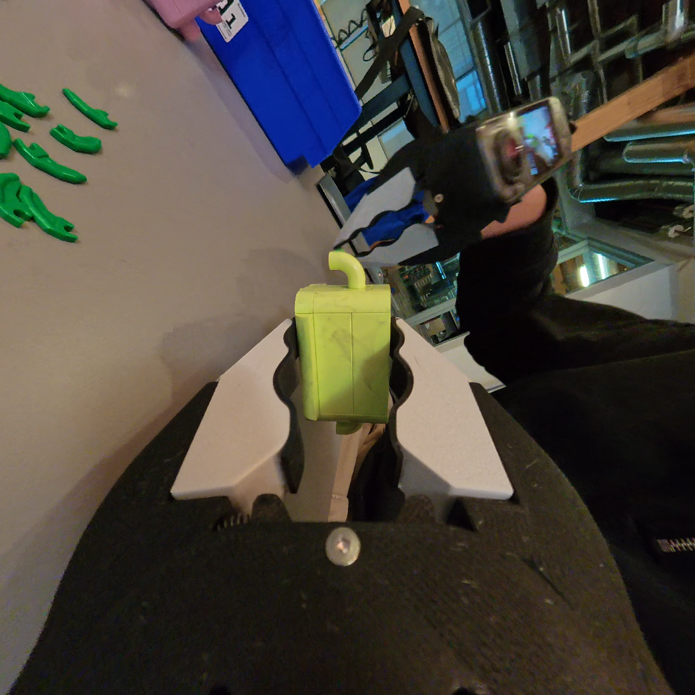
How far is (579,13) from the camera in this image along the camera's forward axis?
2.982 m

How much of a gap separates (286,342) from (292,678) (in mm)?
89

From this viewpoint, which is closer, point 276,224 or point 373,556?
point 373,556

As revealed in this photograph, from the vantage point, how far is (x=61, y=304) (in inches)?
3.74

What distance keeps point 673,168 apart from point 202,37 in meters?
3.487

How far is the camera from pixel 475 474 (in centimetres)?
6.6

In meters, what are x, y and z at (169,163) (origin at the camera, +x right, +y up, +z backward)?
(-0.103, 0.106, -0.169)

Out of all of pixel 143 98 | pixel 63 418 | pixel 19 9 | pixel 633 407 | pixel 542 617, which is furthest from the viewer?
pixel 633 407

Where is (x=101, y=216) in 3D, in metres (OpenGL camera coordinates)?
(-0.101, 0.054, -0.119)

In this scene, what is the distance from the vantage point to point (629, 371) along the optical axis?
0.262 metres

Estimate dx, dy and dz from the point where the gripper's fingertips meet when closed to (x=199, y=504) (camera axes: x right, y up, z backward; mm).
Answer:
(-31, -47, 93)

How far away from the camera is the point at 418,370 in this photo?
0.098m

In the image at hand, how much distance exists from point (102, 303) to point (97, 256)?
21 mm

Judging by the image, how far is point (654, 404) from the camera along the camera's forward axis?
228 millimetres

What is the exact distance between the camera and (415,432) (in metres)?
0.076

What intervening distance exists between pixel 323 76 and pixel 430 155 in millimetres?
170

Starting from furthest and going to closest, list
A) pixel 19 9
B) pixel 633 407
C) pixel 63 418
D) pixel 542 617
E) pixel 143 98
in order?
pixel 633 407 → pixel 143 98 → pixel 19 9 → pixel 63 418 → pixel 542 617

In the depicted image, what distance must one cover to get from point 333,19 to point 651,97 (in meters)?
5.329

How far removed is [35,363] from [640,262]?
3829 mm

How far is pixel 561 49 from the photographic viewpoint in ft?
10.147

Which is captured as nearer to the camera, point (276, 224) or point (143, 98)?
point (143, 98)

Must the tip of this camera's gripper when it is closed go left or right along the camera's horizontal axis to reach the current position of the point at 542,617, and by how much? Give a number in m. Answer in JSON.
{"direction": "right", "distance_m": 0.028}

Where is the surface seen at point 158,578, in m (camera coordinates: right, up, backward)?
(-0.030, -0.037, -0.046)

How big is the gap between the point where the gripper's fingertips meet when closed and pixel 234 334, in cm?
6.3

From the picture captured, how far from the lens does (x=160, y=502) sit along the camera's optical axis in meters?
0.060

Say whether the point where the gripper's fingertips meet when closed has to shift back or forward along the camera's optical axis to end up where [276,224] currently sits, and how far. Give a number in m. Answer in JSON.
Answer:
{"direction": "forward", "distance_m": 0.113}

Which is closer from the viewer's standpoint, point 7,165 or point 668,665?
point 7,165
